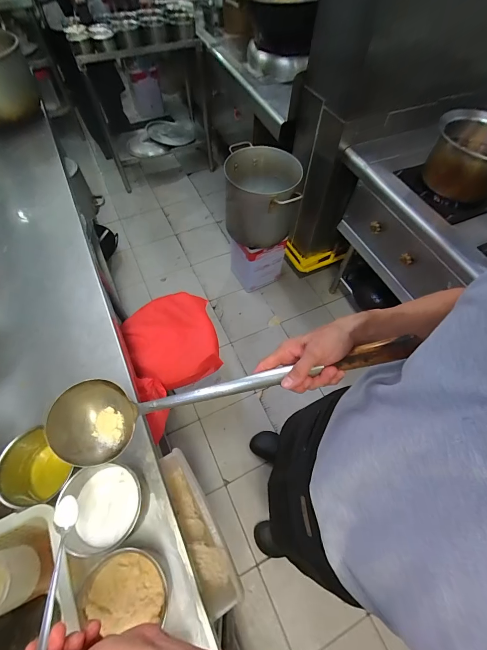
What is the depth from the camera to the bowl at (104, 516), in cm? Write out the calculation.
Edge pixels: (98, 465), (98, 554)
Real size across the line of sight ~ 14.4 cm
Apparent size = 554 - 465 = 89 px
Focal length ~ 300 px
Depth = focal length * real size / apparent size = 300 * 14.4 / 89 = 48.5 cm
